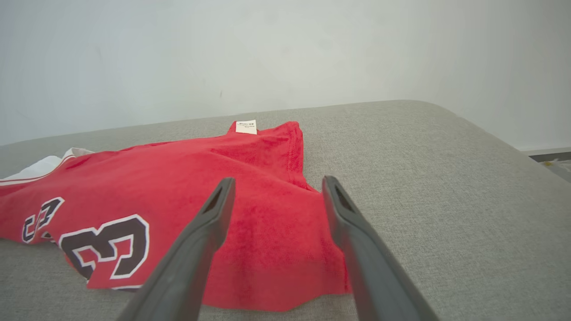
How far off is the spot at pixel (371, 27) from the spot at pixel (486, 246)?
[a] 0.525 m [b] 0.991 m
[a]
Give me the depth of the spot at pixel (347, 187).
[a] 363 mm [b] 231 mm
[b]
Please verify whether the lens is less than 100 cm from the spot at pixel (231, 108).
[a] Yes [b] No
[a]
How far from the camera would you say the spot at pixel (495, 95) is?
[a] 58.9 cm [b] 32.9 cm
[a]
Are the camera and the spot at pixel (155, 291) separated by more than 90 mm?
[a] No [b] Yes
[a]
